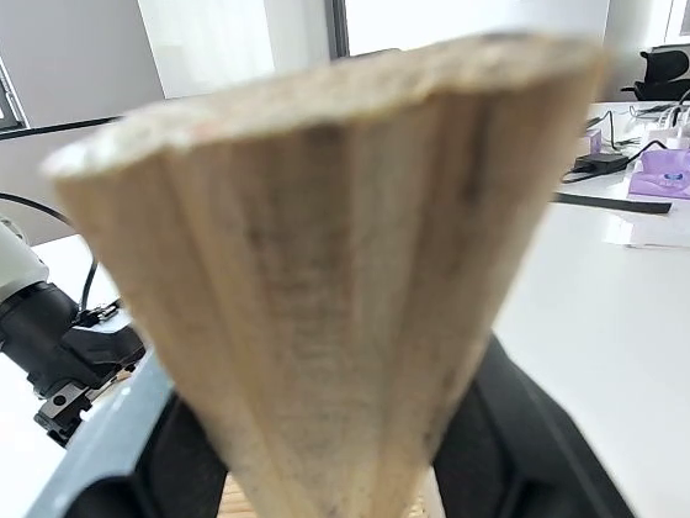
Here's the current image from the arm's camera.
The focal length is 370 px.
<question>Find the distance between the surface at 611,289 and the camera.</question>
<answer>16.3 in.</answer>
<question>What's the distance from my viewpoint to the surface at 336,295?</question>
<answer>2.0 in.</answer>
<question>For this image, determine the depth of the surface at 398,459.</question>
<answer>2.7 in.</answer>
<question>How long would a straight line from the surface at 598,290 to the surface at 611,289 be?</question>
<answer>0.6 in.</answer>
<question>Give the depth of the surface at 598,290 relative to the camera.</question>
<answer>16.3 in.</answer>
<question>Work out how far the surface at 680,475 is from the camera's viewpoint.</question>
<answer>8.8 in.</answer>
<question>depth from camera for the surface at 329,181</question>
<answer>1.7 in.</answer>
<question>In the actual world, the surface at 336,295 is how far from the surface at 398,459?</question>
<answer>1.5 in.</answer>
